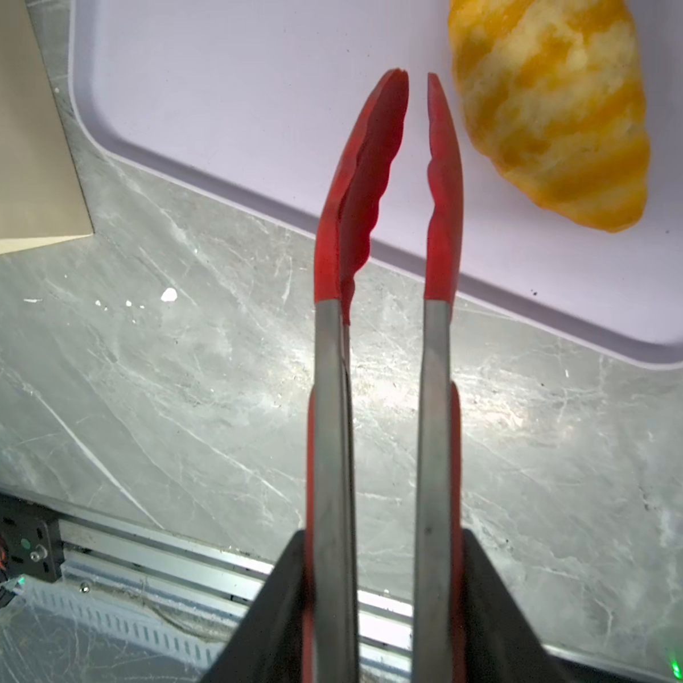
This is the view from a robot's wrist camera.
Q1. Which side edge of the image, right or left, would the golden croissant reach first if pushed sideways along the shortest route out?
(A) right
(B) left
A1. (A)

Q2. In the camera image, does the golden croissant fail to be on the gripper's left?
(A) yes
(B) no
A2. (A)

